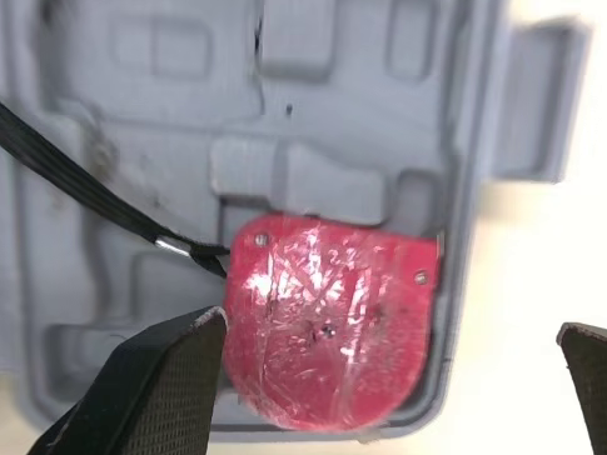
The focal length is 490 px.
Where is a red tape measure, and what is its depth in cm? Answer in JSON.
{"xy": [323, 320], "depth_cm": 13.2}
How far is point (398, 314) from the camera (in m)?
0.137
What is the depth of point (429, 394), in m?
0.151
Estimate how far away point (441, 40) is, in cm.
13.5
